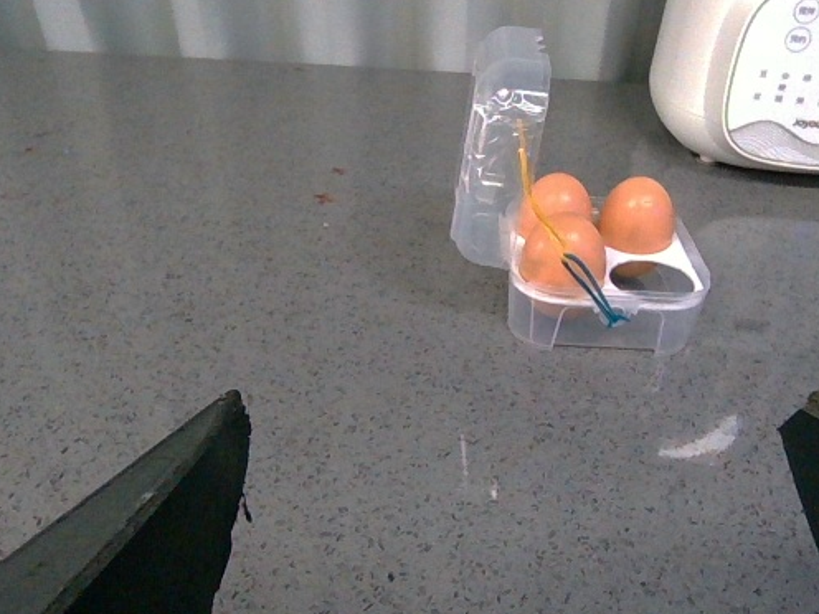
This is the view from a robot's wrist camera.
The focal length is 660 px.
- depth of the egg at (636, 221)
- 348 mm.
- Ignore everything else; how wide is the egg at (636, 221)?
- 38 mm.
